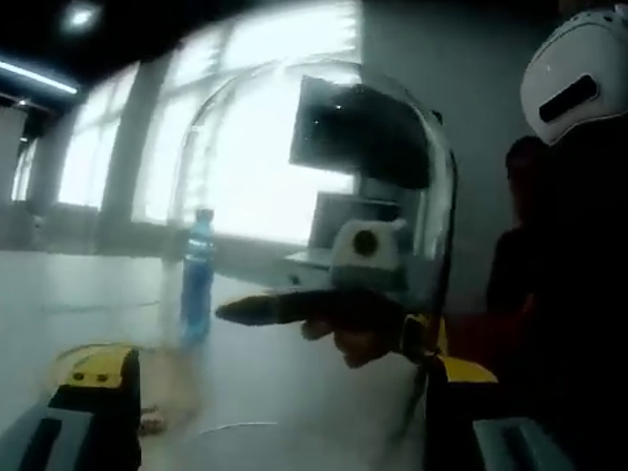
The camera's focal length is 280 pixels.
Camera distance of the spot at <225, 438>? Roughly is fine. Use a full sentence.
The distance from the camera to the spot at <225, 438> is 19 centimetres.
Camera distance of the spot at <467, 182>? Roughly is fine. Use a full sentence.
The distance from the camera to the spot at <467, 182> is 113 centimetres.
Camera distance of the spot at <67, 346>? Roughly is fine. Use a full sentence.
The distance from the camera to the spot at <67, 346> is 24 centimetres.
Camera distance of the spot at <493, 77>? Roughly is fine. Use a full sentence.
The distance from the camera to the spot at <493, 77> is 105 centimetres.
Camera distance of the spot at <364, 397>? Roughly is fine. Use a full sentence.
The distance from the camera to the spot at <364, 397> is 30 centimetres.
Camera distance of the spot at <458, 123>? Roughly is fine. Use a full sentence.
The distance from the camera to the spot at <458, 123> is 115 centimetres.
